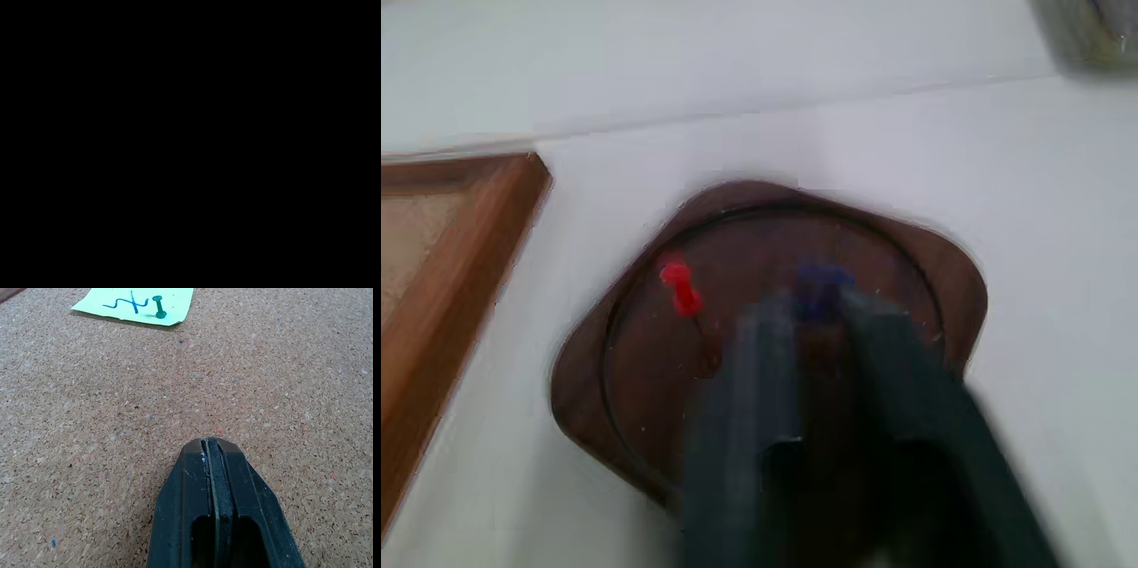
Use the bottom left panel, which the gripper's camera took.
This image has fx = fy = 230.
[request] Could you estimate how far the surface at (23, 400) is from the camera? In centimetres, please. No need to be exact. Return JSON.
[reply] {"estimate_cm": 12}
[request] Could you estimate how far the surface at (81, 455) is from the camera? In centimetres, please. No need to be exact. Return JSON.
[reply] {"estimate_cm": 10}
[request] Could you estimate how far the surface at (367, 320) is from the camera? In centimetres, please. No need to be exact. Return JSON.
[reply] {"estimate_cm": 17}
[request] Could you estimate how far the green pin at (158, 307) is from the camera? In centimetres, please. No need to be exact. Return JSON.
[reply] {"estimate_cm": 15}
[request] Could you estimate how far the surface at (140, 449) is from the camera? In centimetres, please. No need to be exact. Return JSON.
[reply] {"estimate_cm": 10}
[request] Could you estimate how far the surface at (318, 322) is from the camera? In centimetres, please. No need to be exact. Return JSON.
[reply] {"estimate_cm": 17}
